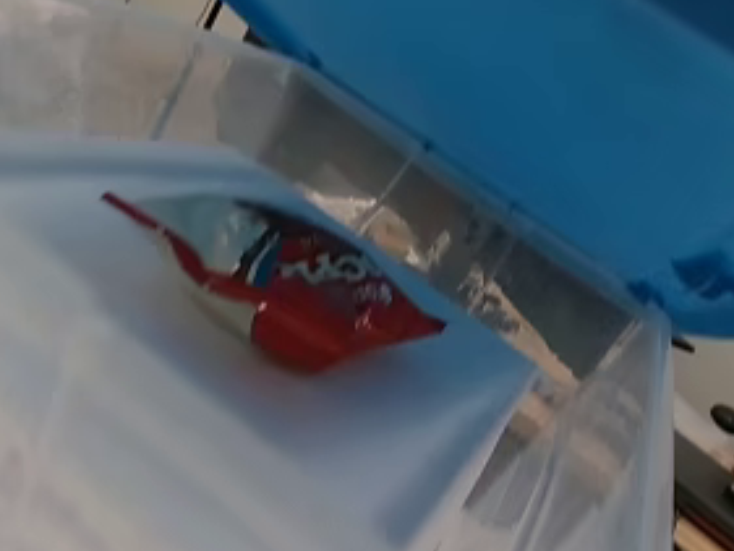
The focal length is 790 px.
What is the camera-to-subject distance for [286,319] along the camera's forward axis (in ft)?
0.788

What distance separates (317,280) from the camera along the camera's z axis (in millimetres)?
255

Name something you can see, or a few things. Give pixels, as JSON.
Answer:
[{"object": "red snack bag", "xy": [296, 293]}]

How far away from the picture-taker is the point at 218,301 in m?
0.237

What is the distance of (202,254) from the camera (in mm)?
243

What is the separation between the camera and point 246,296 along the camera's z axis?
23.7 centimetres

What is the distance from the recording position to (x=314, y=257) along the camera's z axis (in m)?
0.263

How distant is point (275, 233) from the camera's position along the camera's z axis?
262 mm

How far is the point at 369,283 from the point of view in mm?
274
